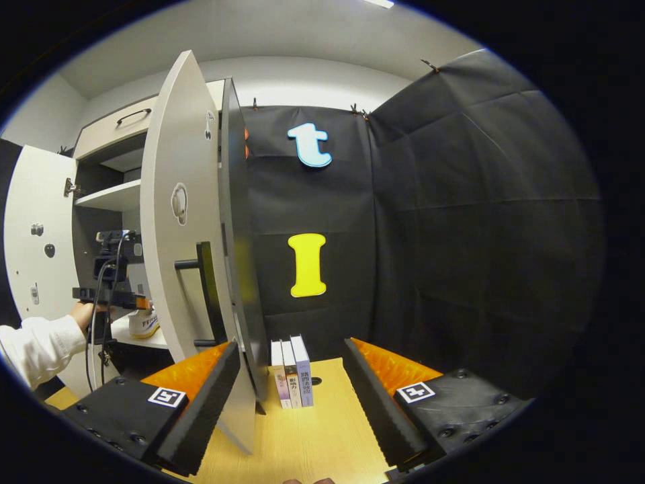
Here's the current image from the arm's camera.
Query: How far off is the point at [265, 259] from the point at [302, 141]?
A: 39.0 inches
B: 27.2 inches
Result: B
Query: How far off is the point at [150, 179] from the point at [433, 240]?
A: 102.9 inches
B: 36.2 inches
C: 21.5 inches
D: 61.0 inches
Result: B
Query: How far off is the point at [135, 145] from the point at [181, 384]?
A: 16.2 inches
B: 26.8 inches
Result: B
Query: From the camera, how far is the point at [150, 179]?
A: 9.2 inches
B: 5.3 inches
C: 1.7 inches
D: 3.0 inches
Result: B
